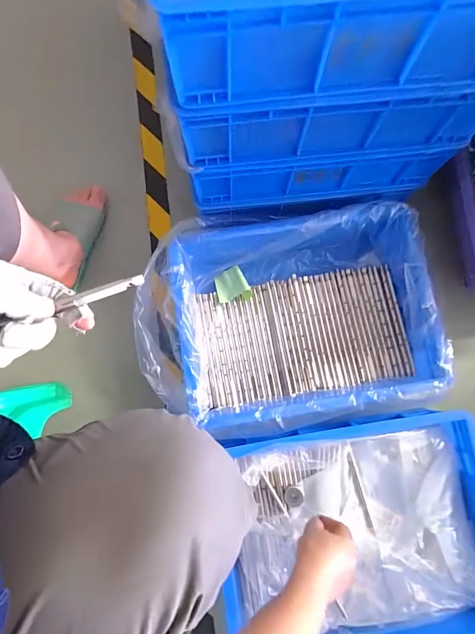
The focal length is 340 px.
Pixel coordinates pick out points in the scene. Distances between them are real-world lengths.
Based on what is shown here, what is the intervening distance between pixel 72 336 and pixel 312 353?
1.461 ft

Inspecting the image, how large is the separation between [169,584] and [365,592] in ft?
1.427

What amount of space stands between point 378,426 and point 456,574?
0.238 m

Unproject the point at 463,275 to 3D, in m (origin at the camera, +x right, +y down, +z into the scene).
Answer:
(0.421, -0.078, 0.632)

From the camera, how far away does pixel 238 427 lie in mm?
510

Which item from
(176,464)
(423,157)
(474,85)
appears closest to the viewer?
(176,464)

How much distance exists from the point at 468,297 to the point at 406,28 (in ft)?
1.580

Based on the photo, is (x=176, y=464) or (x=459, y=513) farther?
(x=459, y=513)

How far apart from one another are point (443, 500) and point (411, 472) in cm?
5.6

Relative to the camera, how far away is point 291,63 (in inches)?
13.17

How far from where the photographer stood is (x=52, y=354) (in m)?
0.632

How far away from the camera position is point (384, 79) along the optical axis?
0.357 m

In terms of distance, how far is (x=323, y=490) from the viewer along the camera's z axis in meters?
0.542

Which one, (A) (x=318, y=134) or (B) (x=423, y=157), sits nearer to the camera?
(A) (x=318, y=134)

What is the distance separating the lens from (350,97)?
0.369 metres

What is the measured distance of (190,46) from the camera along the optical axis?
0.988 feet

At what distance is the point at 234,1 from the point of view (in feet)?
0.848

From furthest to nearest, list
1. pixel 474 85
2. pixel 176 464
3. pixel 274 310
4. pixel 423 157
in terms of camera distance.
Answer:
pixel 274 310
pixel 423 157
pixel 474 85
pixel 176 464

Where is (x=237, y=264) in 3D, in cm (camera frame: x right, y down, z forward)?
(0.0, -9.5, 61.1)

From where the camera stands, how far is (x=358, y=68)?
0.345 metres

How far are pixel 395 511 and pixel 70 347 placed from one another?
0.626m

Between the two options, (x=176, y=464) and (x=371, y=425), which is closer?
(x=176, y=464)

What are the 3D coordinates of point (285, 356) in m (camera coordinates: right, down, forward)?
(0.085, 0.071, 0.602)
